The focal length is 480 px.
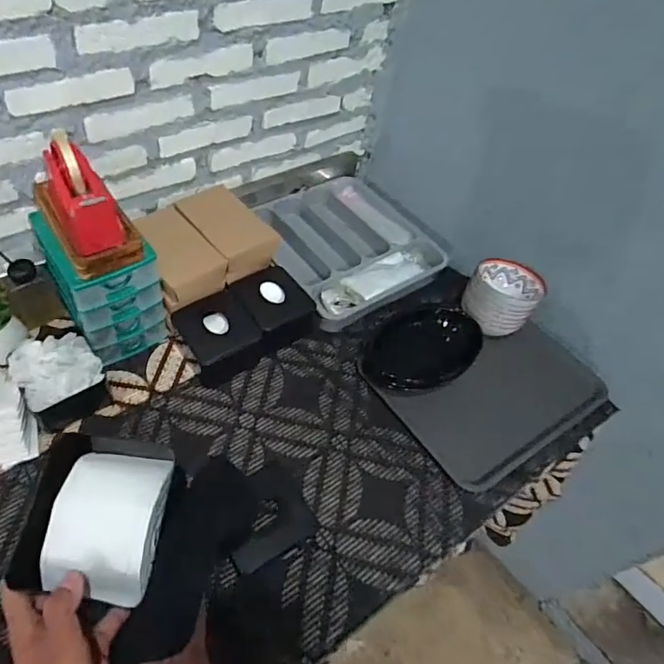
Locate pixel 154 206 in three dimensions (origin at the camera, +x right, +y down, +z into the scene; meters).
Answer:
(-0.361, -0.251, 0.917)

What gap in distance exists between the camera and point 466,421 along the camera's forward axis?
0.997 metres

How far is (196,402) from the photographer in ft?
2.611

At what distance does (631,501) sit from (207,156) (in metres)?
1.361

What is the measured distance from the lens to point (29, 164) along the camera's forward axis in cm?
70.3

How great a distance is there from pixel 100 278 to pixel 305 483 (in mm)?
427

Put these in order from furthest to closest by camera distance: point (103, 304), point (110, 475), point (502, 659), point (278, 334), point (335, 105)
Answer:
point (502, 659) > point (335, 105) > point (278, 334) > point (103, 304) > point (110, 475)

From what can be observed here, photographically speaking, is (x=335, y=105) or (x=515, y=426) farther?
(x=335, y=105)

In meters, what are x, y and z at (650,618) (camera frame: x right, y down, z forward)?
(0.840, 0.770, 1.479)

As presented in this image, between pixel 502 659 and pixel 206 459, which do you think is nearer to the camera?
pixel 206 459

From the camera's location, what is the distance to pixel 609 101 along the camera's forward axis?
895 mm

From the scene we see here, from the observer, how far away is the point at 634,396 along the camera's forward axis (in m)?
1.337

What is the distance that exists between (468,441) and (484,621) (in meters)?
0.846

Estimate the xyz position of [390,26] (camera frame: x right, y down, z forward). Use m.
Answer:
(0.114, -0.641, 1.006)

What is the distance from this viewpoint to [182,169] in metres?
0.898

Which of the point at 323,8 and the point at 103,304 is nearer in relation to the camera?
the point at 103,304

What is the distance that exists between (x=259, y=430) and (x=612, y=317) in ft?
3.414

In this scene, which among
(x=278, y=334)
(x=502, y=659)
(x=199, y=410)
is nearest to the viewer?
(x=199, y=410)

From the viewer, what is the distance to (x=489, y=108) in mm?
1074

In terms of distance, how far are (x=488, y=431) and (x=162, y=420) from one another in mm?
605

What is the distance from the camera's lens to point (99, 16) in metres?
0.634

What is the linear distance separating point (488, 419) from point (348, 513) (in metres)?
0.386

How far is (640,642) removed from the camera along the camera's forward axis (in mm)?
1471
